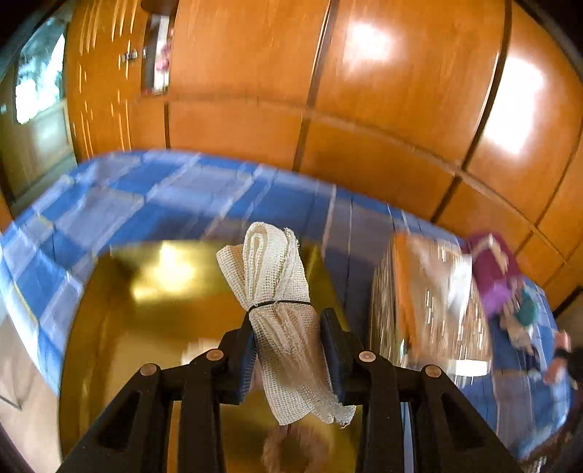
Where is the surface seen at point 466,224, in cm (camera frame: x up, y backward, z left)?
(7.9, -46.7, -48.4)

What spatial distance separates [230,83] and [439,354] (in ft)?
1.938

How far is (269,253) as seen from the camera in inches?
4.82

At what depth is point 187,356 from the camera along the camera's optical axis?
197 millimetres

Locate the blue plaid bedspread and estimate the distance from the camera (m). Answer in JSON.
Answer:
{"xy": [153, 193], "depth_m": 0.378}

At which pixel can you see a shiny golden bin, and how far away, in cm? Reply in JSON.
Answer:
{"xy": [146, 309], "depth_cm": 22.1}

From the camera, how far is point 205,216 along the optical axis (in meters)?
0.349

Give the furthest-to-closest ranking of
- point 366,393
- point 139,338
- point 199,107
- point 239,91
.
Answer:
point 199,107, point 239,91, point 139,338, point 366,393

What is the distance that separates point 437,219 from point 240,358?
0.593 metres

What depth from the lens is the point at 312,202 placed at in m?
0.420

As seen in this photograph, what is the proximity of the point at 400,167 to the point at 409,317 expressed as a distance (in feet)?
1.307

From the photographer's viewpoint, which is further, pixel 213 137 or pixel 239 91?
pixel 213 137

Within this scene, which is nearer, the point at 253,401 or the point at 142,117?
the point at 253,401

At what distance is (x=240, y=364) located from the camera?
2.85 inches

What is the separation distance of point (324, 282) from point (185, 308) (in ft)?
0.532

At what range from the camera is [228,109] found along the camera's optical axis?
17.18 inches

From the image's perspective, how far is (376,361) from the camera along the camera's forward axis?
71 mm

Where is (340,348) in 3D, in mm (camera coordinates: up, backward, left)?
(-37, -81, -20)

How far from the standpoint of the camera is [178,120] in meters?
0.474
